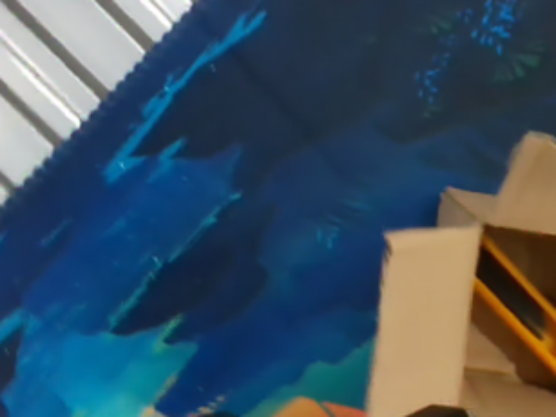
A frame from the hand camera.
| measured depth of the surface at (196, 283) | 50.1 centimetres |
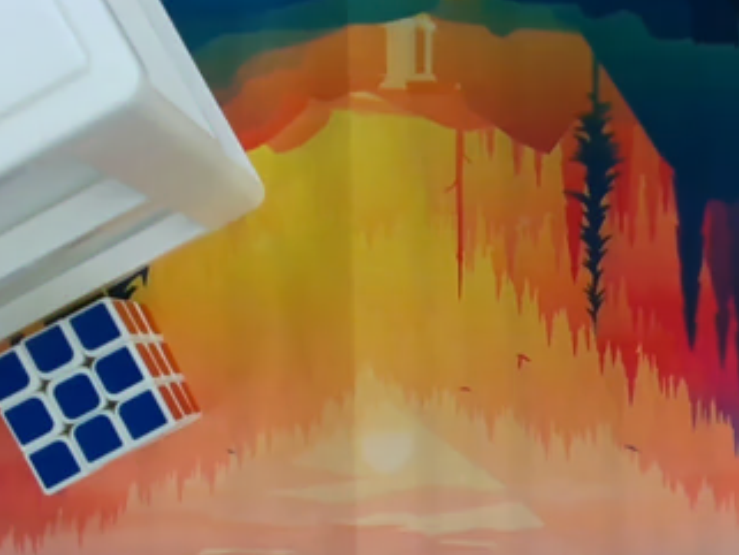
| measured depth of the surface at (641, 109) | 44.3 centimetres |
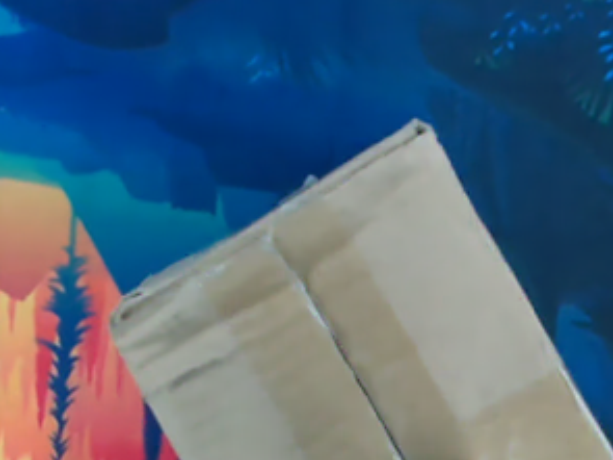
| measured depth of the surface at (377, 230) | 23.5 centimetres |
